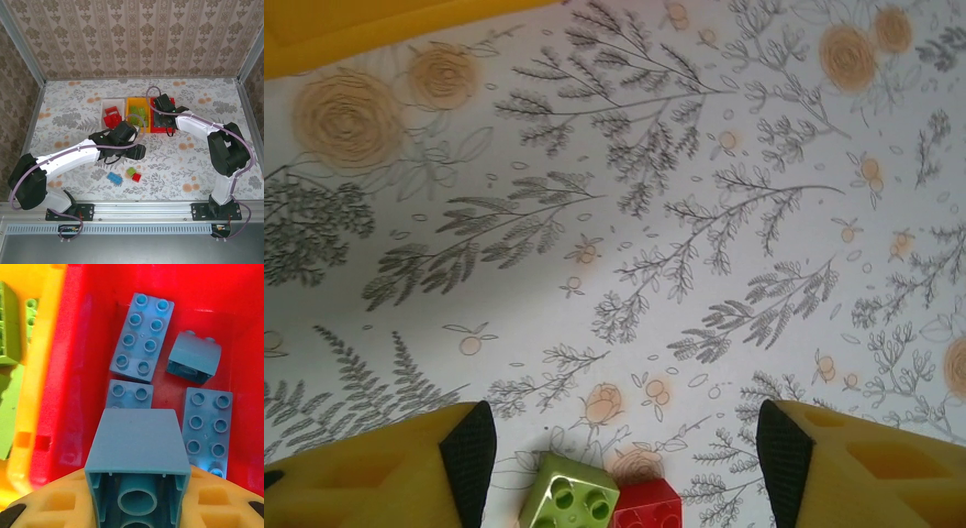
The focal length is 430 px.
[request] Estimate how far from the lens the red lego at column 649, row 508 is.
[reply] Around 7.3 in.
[request] Estimate how far from the lens the point at column 788, row 364 is.
[reply] Around 8.9 in.
[request] Estimate how far from the lens the point at column 797, row 61 is.
[reply] Around 9.3 in.
[request] Estimate how far from the lens the green lego at column 570, row 498 is.
[reply] Around 6.7 in.
[request] Estimate how far from the lens the point at column 926, row 490 is.
[reply] Around 2.2 in.
[request] Estimate how far from the lens the point at column 473, row 91 is.
[reply] Around 7.4 in.
